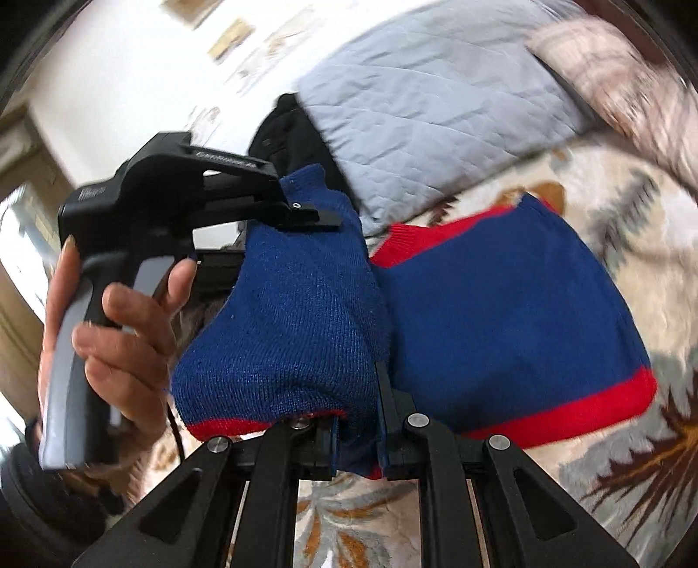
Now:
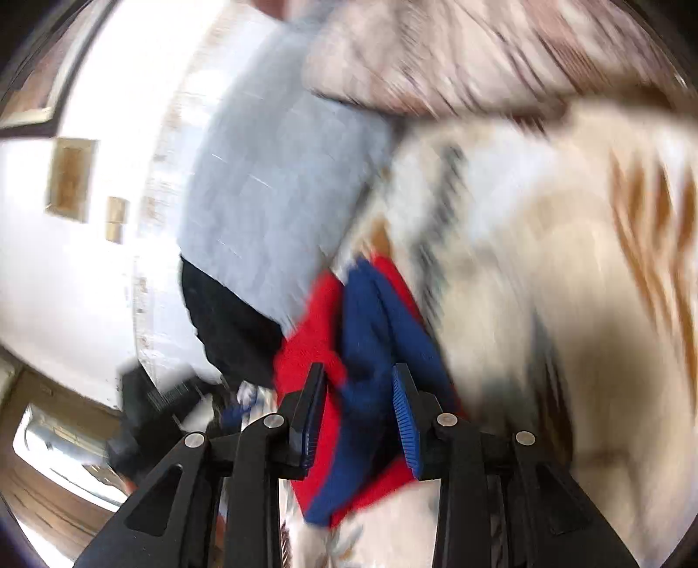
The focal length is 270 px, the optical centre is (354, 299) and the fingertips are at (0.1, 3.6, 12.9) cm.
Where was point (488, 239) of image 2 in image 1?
[690, 250]
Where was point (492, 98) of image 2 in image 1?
[694, 179]
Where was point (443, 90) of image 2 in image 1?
[658, 138]
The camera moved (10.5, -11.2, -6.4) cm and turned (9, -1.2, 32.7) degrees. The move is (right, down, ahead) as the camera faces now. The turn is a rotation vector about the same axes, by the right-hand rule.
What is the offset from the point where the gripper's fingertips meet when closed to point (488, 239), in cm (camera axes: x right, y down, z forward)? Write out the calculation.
Same point in image 1: (690, 250)
Lens distortion: too large to triangulate
Estimated depth: about 15.2 cm
Right of the camera: about 8.5 cm
Down from the camera: about -3.8 cm
Offset = (right, down, depth) - fingertips = (8.5, -3.8, 15.2) - (0.1, 3.6, 12.9) = (8.4, -7.4, 2.3) cm
Between the fingers? no
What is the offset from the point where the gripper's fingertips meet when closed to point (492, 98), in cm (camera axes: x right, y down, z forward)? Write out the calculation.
Same point in image 1: (694, 179)
Lens distortion: too large to triangulate
Estimated depth: about 15.0 cm
Right of the camera: about 11.2 cm
Down from the camera: about -16.2 cm
Offset = (right, down, depth) - fingertips = (11.2, -16.2, 15.0) - (0.1, 3.6, 12.9) = (11.1, -19.8, 2.1) cm
Between the fingers? no
